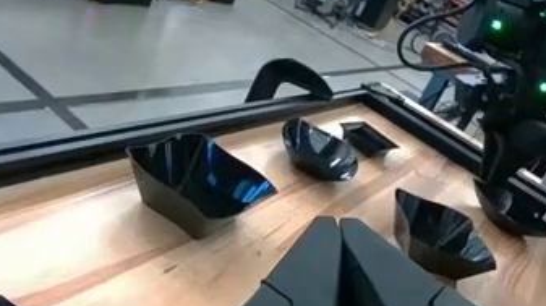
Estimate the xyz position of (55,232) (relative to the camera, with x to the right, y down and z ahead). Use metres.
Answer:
(-0.129, 0.047, 0.317)

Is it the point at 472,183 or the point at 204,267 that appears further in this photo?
the point at 472,183

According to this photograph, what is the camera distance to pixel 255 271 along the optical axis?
0.359 meters

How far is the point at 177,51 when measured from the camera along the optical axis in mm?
3260

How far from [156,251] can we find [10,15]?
279.3 cm

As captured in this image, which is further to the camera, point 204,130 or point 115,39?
point 115,39

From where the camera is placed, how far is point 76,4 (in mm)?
3225

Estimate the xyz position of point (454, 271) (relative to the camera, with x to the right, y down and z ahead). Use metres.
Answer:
(0.156, 0.101, 0.443)

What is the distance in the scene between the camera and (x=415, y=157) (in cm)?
69.0

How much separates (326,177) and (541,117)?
25.3cm

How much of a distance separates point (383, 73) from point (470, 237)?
4175 millimetres

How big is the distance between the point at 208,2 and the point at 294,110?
4156 millimetres

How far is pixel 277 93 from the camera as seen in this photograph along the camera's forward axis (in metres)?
0.701

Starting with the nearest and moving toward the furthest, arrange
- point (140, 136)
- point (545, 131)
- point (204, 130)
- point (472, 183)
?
1. point (140, 136)
2. point (204, 130)
3. point (545, 131)
4. point (472, 183)

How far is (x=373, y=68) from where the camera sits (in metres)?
4.657

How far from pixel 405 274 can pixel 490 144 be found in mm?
590

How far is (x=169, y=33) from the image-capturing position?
3.499m

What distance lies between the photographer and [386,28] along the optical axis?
536.8 centimetres

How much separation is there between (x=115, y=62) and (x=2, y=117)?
2.942 ft

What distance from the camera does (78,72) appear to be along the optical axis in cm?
248.1

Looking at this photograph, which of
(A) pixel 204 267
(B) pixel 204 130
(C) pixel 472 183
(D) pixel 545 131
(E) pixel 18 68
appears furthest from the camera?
(E) pixel 18 68

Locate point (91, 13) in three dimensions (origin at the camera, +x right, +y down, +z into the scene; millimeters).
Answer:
(-1085, -836, 3195)

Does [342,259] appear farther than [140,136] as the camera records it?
No
